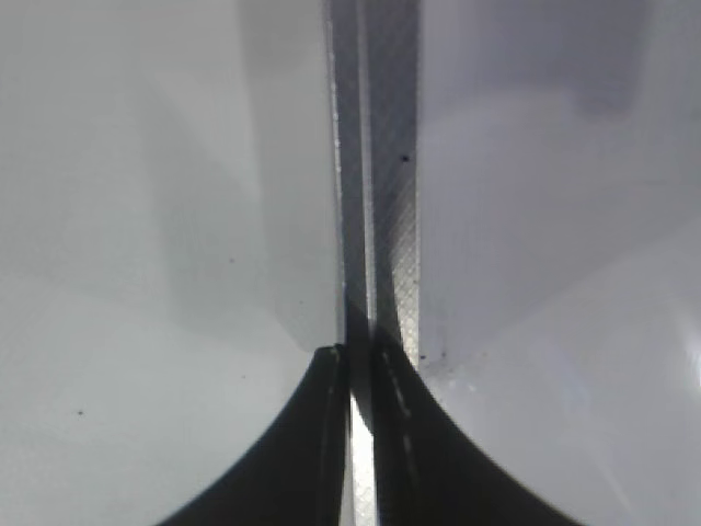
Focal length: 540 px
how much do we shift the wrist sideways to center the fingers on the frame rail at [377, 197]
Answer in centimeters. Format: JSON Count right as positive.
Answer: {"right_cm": 0.4}
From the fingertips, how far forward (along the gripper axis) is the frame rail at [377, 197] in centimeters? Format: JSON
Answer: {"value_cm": 1.2}
